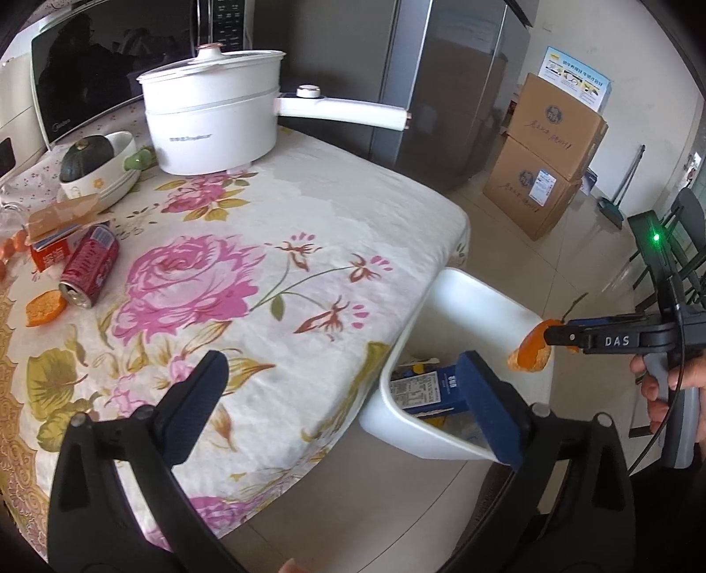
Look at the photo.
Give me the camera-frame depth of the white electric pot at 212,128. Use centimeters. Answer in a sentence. The distance between the lens and the white electric pot at 212,128 is 28.7 centimeters.
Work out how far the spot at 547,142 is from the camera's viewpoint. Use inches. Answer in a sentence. In this image, the depth of the spot at 547,142 is roughly 26.3 inches.
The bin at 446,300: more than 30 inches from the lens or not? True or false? False
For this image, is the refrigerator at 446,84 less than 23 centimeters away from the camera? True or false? False
